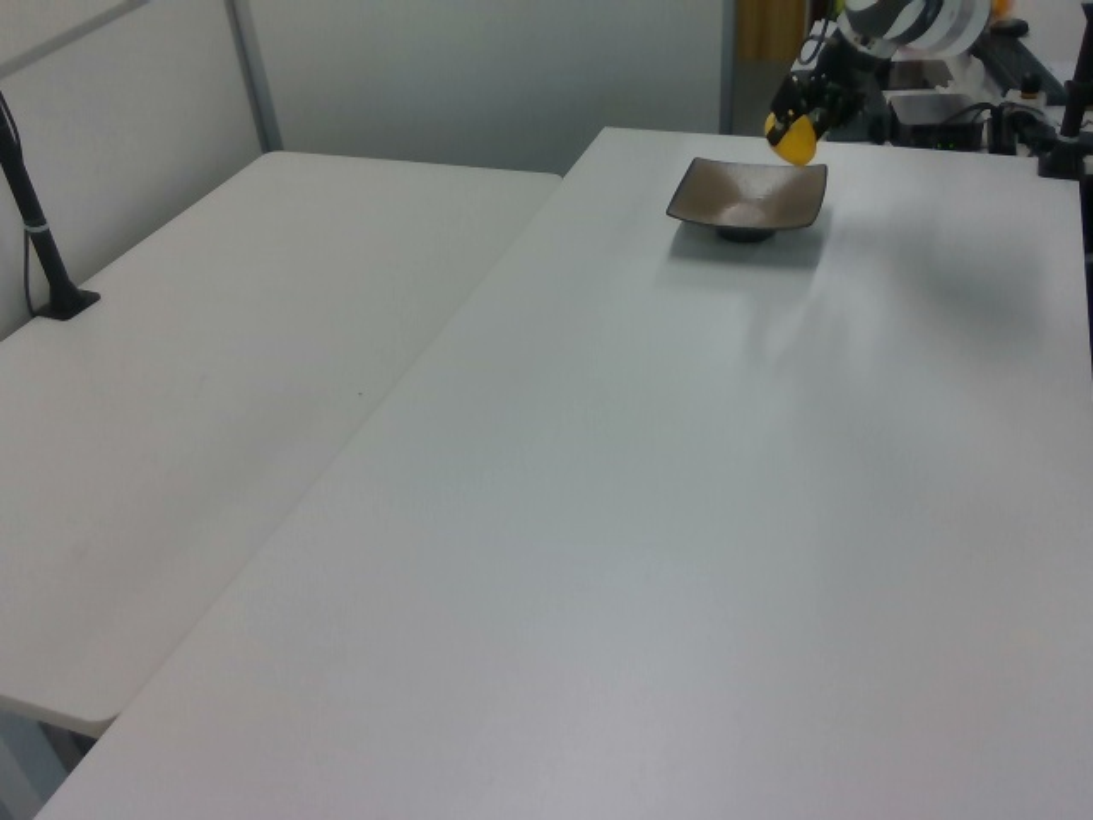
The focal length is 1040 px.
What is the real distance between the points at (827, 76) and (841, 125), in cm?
11.5
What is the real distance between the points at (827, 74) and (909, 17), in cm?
20.0
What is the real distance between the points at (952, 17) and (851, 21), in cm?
11.2
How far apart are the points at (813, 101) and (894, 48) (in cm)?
12.1
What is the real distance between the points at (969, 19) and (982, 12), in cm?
2.0
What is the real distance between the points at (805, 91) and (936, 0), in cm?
25.5
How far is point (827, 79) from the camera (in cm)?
138.7
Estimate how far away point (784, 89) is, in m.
1.40
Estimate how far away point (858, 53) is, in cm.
136.3
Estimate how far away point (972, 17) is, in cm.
120.6
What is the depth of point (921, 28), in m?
1.20
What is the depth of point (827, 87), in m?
1.40
